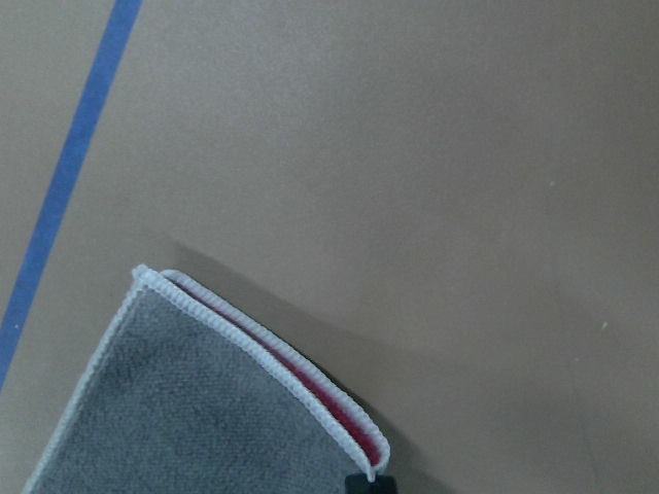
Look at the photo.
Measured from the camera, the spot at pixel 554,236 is 15.7 cm away.
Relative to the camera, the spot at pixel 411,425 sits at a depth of 17.5 cm.
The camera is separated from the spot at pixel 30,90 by 18.6 cm.
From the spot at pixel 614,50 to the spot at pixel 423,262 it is 8.9 cm.
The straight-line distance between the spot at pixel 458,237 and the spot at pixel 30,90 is 17.3 cm.
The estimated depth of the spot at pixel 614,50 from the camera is 14.7 cm.
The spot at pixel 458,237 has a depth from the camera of 16.3 cm.
